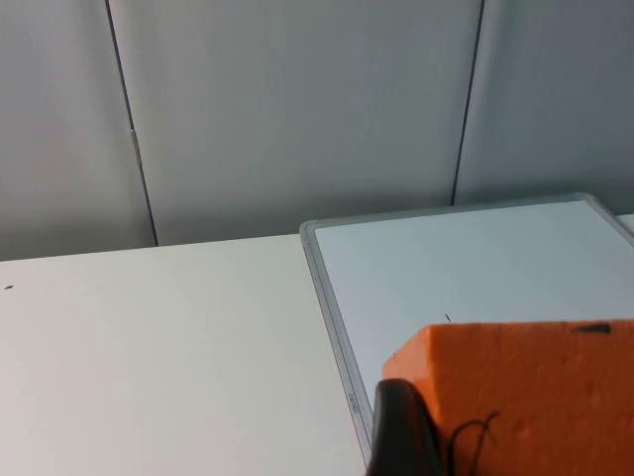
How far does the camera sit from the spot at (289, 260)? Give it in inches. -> 28.6 inches
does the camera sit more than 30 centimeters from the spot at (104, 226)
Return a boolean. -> true
